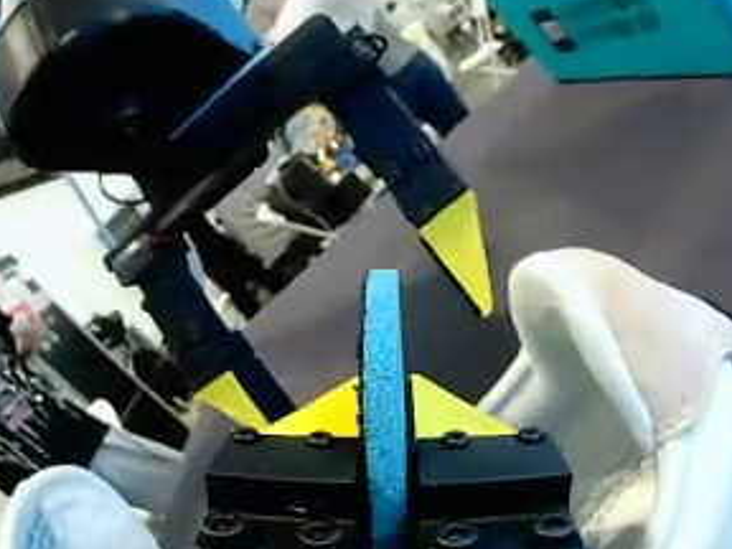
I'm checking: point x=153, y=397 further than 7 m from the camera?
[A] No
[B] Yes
[A]
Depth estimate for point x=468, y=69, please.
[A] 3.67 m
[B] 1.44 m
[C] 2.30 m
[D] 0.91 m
[A]
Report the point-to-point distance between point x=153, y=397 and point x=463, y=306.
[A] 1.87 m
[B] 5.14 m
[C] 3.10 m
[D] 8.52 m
[C]
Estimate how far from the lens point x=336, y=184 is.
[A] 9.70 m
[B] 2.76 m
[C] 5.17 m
[B]
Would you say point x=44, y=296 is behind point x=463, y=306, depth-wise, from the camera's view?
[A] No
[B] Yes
[B]
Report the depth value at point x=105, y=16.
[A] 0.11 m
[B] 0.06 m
[A]
